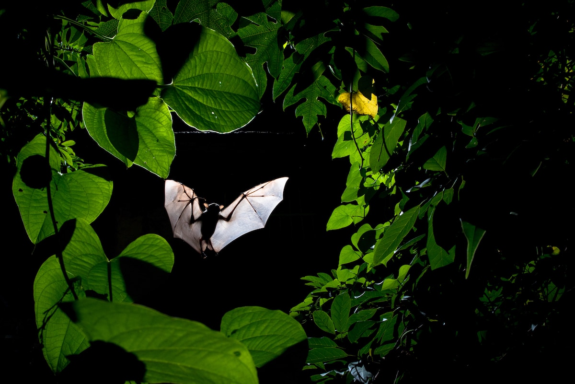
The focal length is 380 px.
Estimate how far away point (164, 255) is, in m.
0.545
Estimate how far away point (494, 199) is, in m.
0.709
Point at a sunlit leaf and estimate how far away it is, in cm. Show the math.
Location: (63, 193)
Edge pixels: (14, 195), (111, 191)
Size in the image = √((111 − 14)² + (195 − 191)²) = 97 px
Physical size ≈ 15.9 cm
Distance from the camera = focal length × physical size / size in the image = 380 × 15.9 / 97 = 62.3 cm
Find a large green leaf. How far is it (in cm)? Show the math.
Location: (59, 292)
Edge pixels: (50, 366), (80, 219)
Size in the image = √((80 − 50)² + (366 − 219)²) = 150 px
Physical size ≈ 20.7 cm
Distance from the camera = focal length × physical size / size in the image = 380 × 20.7 / 150 = 52.4 cm
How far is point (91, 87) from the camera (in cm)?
38.3
